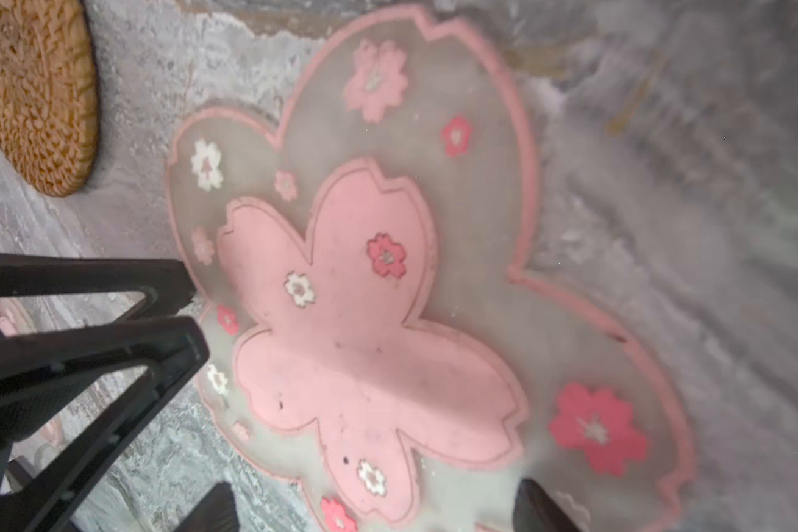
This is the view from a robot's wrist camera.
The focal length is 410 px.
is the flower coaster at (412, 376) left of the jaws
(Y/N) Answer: N
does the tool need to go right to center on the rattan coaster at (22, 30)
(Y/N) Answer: N
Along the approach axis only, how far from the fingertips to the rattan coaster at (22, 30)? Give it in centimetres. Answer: 12.0 centimetres
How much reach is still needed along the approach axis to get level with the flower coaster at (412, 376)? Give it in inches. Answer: 0.9 inches
